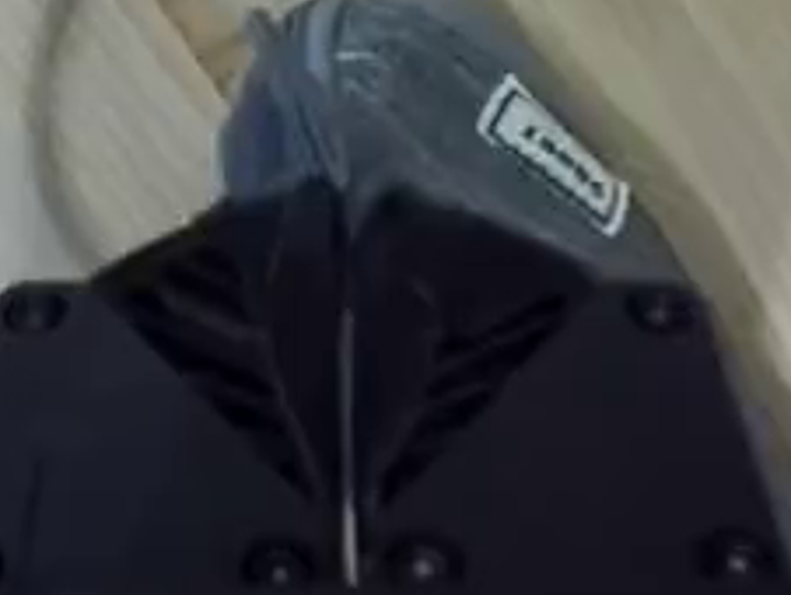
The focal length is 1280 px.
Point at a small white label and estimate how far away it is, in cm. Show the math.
Location: (519, 127)
Endpoints: (490, 99), (621, 225)
Apparent size = √((621 − 490)² + (225 − 99)²) = 182 px
Real size ≈ 3.4 cm
Distance = focal length × real size ÷ apparent size = 1280 × 3.4 ÷ 182 = 23.9 cm
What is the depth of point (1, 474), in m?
0.142
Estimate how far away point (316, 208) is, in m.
0.189
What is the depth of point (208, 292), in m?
0.174
